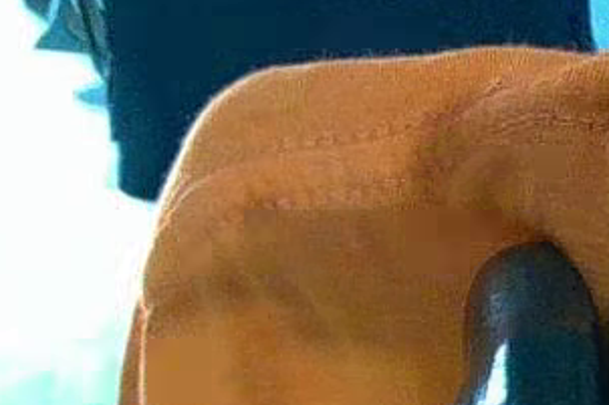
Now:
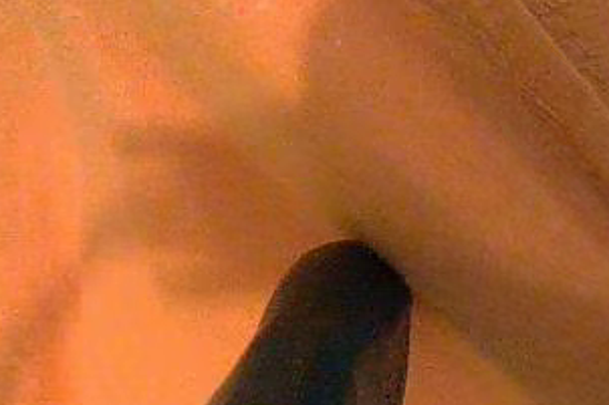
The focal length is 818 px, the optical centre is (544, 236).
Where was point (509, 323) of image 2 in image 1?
out of view
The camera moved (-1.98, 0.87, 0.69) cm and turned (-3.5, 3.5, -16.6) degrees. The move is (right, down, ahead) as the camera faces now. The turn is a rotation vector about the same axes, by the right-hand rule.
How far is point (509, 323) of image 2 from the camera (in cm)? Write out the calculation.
Match in image 1: out of view, so can't triangulate
Depth ~ 10.1 cm
